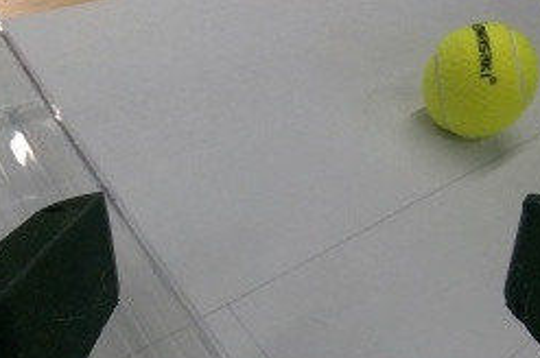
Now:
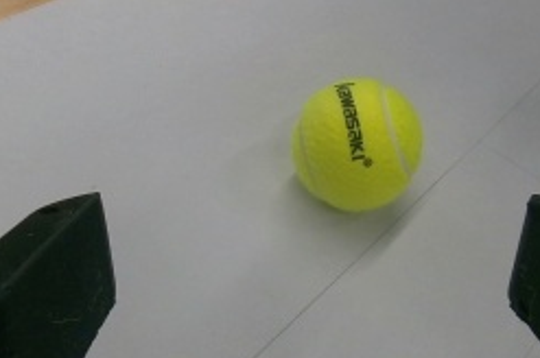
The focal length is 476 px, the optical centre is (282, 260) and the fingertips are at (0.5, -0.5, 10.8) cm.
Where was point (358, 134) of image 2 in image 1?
[488, 56]
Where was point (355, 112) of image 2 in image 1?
[487, 39]
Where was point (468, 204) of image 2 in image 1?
out of view
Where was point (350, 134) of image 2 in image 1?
[482, 56]
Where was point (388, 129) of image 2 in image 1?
[513, 55]
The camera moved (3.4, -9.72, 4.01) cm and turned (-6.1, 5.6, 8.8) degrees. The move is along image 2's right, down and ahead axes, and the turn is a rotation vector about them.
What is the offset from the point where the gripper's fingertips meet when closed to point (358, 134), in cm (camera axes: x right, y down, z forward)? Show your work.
Same point in image 1: (488, 56)
Lens distortion: small
Without the rotation = (488, 56) rotated by (6.1, -5.6, -8.8) degrees = (407, -26)
Disparity in y = -26 - 134 = -160 px
Pixels from centre = -26 - 260 = -286 px
Depth = (focal length · move down - pixels from centre · move ahead) / disparity = (476 · (-9.72) - (-286) · 4.01) / (-160) = (-4626.72 - (-1146.86)) / (-160) = -3479.86 / (-160) = 21.7 cm
Right of the camera = (x - centre x) · depth / focal length = (358 - 282) · 21.7 / 476 = 3.5 cm
Down from the camera = (y - centre y) · depth / focal length = (134 - 260) · 21.7 / 476 = -5.7 cm
From the fingertips = (right, down, depth) - fingertips = (3.5, -5.7, 21.7) - (0.5, -0.5, 10.8) = (3.0, -5.2, 10.9) cm
Between the fingers? no
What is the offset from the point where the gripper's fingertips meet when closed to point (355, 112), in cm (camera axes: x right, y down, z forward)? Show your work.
Same point in image 1: (487, 39)
Lens distortion: small
Without the rotation = (487, 39) rotated by (6.1, -5.6, -8.8) degrees = (404, -44)
Disparity in y = -44 - 112 = -156 px
Pixels from centre = -44 - 260 = -304 px
Depth = (focal length · move down - pixels from centre · move ahead) / disparity = (476 · (-9.72) - (-304) · 4.01) / (-156) = (-4626.72 - (-1219.04)) / (-156) = -3407.68 / (-156) = 21.8 cm
Right of the camera = (x - centre x) · depth / focal length = (355 - 282) · 21.8 / 476 = 3.3 cm
Down from the camera = (y - centre y) · depth / focal length = (112 - 260) · 21.8 / 476 = -6.8 cm
From the fingertips = (right, down, depth) - fingertips = (3.3, -6.8, 21.8) - (0.5, -0.5, 10.8) = (2.8, -6.3, 11.0) cm
Between the fingers? no
